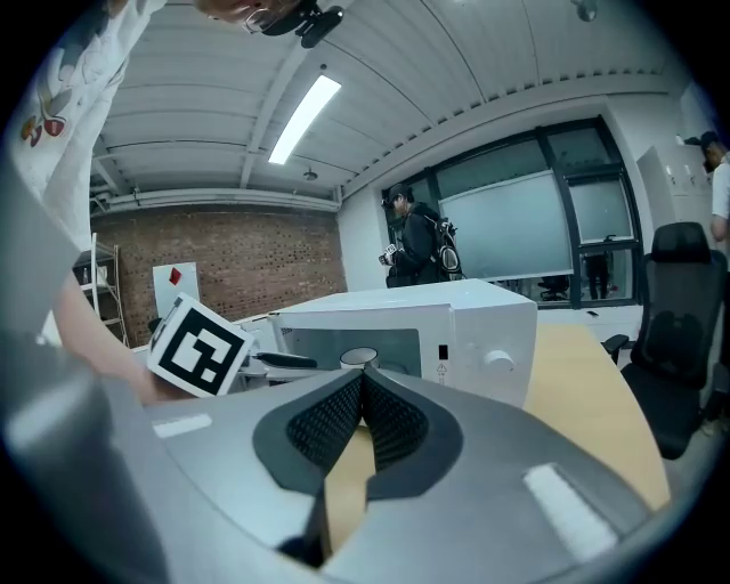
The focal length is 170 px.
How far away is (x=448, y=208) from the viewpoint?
7.164 feet

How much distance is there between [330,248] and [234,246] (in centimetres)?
176.3

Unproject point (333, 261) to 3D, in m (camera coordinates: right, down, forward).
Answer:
(-0.671, -0.507, 3.482)

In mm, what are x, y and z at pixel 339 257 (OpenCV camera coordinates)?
(-568, -616, 3575)

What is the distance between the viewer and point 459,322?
0.177 meters

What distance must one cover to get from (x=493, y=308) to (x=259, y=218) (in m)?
3.174

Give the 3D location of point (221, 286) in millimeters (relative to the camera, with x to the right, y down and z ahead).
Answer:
(-2127, 8, 2100)

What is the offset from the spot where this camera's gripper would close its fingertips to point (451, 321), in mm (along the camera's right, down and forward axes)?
(109, -11, 86)

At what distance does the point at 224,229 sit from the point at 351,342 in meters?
2.800

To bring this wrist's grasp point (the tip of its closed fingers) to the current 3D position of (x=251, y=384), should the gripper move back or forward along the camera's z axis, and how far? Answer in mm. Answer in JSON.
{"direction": "forward", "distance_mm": 31}

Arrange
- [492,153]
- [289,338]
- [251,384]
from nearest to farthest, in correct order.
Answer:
[251,384] → [289,338] → [492,153]

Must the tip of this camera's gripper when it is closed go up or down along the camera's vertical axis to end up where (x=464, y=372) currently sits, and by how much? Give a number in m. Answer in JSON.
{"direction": "down", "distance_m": 0.051}

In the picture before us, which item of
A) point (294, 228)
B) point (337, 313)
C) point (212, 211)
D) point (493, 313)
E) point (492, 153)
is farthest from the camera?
point (294, 228)

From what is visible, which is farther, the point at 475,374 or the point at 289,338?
the point at 289,338

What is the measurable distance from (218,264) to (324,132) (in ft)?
7.504

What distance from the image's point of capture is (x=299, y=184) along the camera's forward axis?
8.566 ft

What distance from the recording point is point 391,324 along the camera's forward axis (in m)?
0.242

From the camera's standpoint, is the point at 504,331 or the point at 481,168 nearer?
the point at 504,331

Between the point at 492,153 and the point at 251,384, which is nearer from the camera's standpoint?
the point at 251,384

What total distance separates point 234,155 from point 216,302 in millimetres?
2035

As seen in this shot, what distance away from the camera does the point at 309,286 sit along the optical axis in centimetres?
312.9

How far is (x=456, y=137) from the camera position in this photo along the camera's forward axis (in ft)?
5.117

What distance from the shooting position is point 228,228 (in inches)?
83.98

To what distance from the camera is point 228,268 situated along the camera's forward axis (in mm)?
2168

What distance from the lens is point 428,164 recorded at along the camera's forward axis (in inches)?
83.23

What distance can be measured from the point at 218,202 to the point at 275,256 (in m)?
1.230

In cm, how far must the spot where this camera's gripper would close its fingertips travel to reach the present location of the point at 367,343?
42.5
